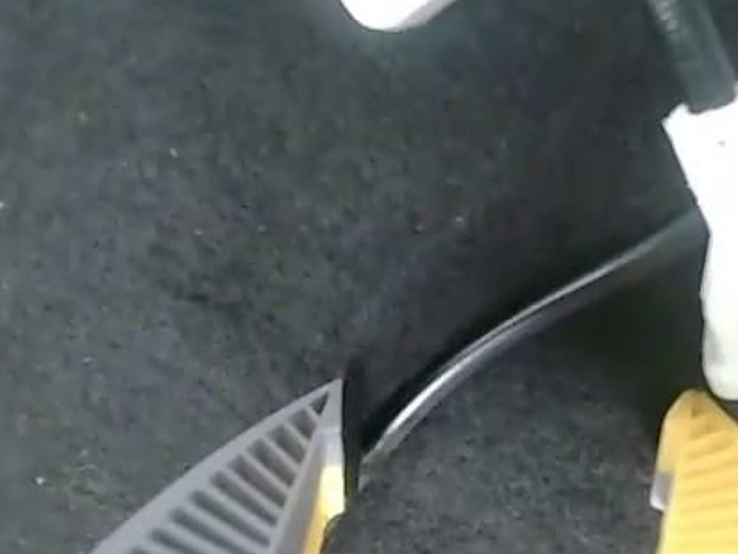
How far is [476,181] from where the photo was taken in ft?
0.391

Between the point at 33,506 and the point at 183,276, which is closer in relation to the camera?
the point at 183,276

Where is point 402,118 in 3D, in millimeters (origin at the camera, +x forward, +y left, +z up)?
(119, -5, 23)

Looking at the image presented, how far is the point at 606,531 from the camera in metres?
0.132

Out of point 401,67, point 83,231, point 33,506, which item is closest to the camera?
point 401,67

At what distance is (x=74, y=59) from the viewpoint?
127 mm

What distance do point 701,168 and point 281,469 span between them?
0.224 feet

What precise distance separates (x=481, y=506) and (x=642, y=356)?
0.038 m

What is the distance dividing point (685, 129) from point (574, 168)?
0.056ft

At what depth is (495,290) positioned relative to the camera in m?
0.124

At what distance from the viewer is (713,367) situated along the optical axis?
114mm

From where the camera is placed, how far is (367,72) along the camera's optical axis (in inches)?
4.63

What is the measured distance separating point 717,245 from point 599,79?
27mm

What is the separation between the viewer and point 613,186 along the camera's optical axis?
11.5cm

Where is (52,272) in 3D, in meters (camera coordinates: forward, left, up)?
(0.141, 0.054, 0.001)

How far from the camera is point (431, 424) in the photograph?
0.437 ft

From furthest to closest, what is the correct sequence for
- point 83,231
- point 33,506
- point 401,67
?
point 33,506, point 83,231, point 401,67

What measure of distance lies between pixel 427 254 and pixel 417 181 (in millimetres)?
12

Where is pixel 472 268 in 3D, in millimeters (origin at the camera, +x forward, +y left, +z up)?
(124, -16, 1)

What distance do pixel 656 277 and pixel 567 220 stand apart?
0.051 feet

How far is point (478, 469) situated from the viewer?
0.134 meters

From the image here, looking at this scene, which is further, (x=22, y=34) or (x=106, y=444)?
(x=106, y=444)

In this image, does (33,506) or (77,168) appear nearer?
(77,168)
